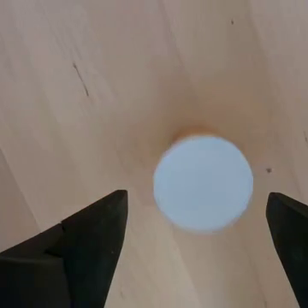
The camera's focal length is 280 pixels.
Q1. Where is the cap seen at (x=202, y=182) left-right relative to the gripper fingers, and how far?
A1. Right: 3 mm.

Q2. Tell me whether the jaws would still fall short of the cap seen at (x=202, y=182) once pushed 28 mm along their axis. Reply YES or NO.
A2. NO.

